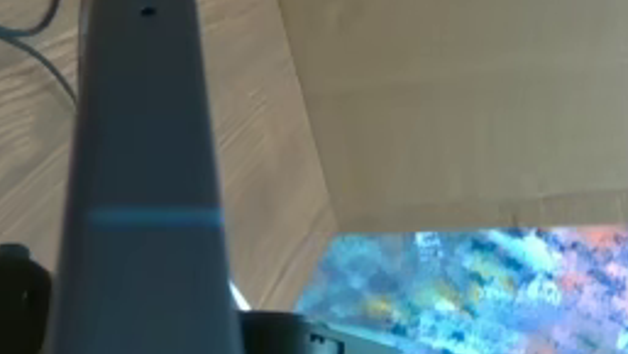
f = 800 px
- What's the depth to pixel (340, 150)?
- 1128 mm.
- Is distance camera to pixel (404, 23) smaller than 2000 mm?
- Yes.
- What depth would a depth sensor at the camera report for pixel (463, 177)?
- 1088 mm.
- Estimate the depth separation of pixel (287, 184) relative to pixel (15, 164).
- 464 mm.
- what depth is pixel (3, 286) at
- 286 mm.
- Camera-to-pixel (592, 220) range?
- 1063 mm.
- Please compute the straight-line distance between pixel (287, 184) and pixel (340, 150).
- 133 mm.
